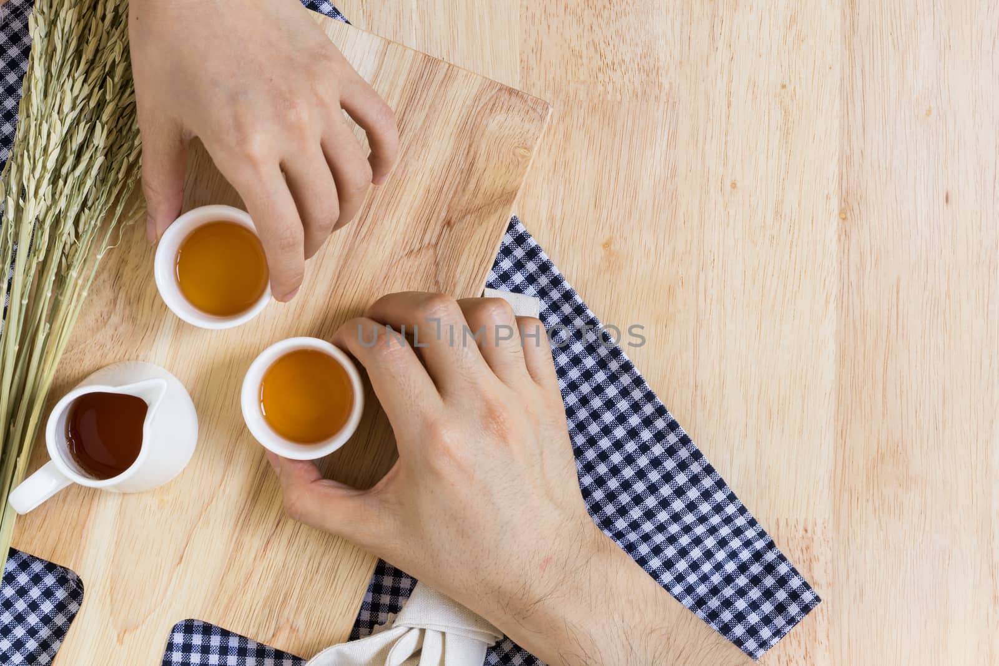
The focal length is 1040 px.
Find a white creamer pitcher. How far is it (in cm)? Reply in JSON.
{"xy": [155, 434], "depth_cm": 39.5}
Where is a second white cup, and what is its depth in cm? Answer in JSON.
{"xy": [262, 422], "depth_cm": 42.0}
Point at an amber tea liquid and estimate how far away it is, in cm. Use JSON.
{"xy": [222, 269], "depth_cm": 42.6}
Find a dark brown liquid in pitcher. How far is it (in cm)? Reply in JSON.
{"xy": [105, 432], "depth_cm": 41.7}
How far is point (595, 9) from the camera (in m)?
0.505
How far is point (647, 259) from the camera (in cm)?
49.3
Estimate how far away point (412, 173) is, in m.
0.444
